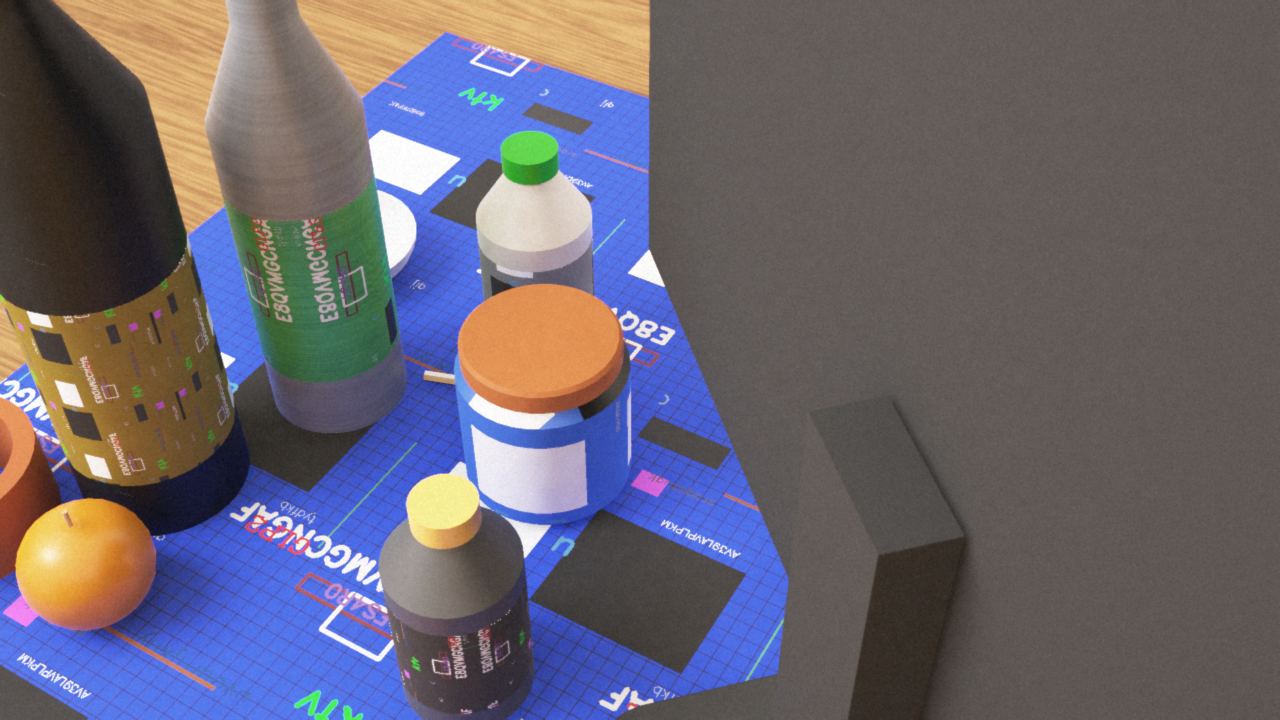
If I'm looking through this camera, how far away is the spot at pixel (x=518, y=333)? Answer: 70.9 cm.
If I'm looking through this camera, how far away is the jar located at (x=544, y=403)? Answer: 68.2 cm.
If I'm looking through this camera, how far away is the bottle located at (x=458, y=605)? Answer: 59.8 cm.
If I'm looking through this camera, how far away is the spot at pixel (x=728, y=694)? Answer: 66.2 cm.
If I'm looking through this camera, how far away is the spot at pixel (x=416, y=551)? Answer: 59.8 cm.
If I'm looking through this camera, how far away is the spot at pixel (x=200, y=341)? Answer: 69.2 cm.
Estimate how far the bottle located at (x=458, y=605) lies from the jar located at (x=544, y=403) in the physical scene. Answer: 12.1 cm.
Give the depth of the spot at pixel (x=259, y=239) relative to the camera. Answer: 70.1 cm.
